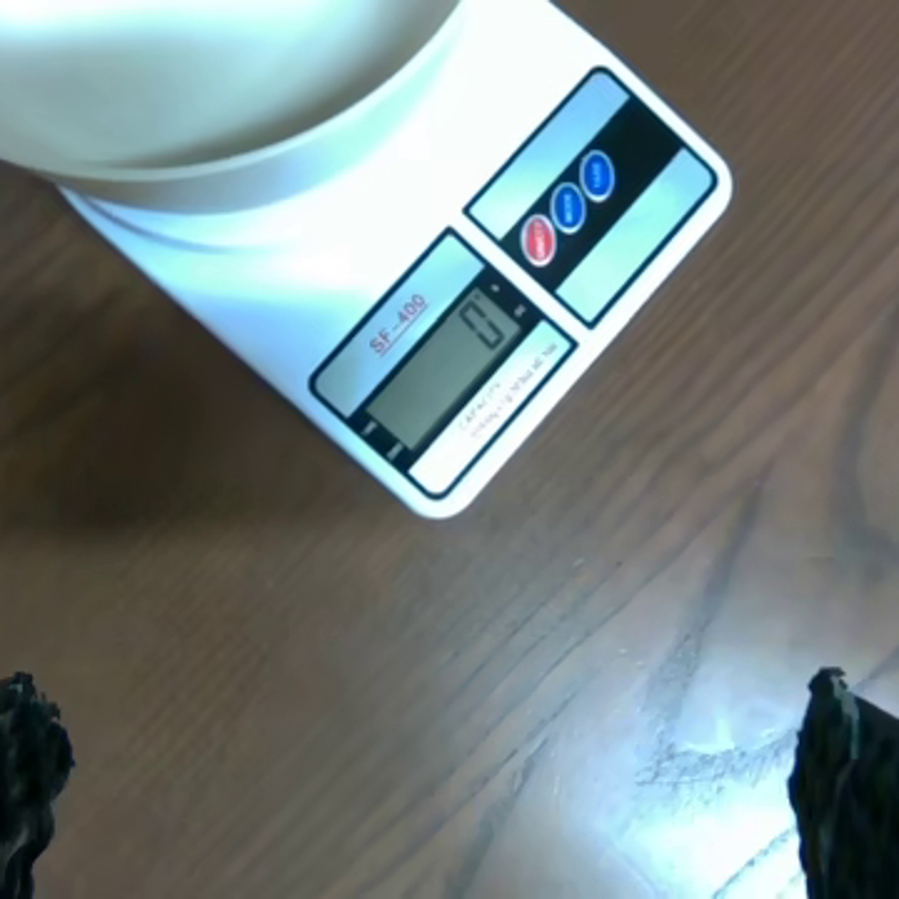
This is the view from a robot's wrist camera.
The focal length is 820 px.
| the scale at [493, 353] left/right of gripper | right |
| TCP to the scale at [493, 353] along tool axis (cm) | 17.1 |
